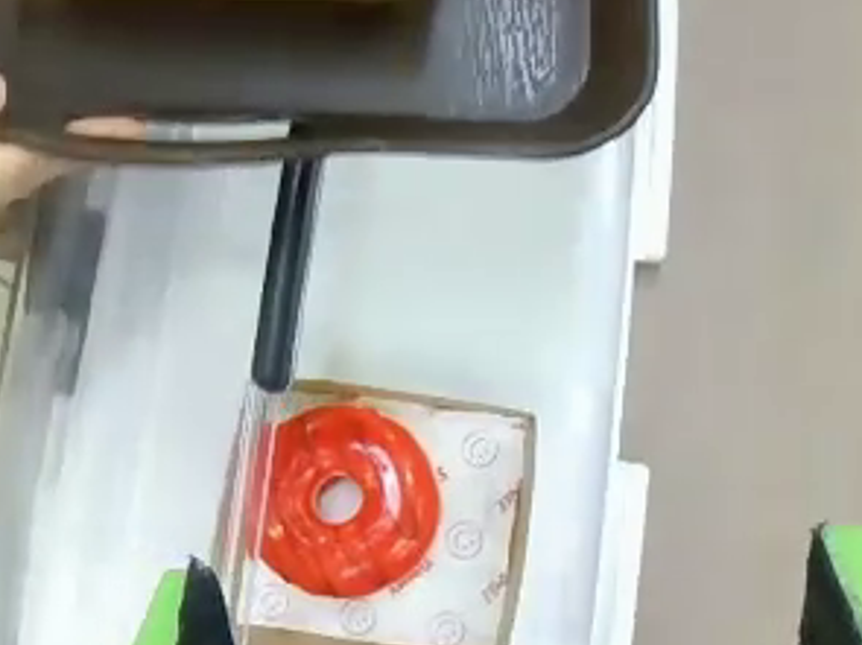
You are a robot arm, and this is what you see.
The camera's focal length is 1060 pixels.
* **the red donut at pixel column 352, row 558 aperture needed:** 3.2 in
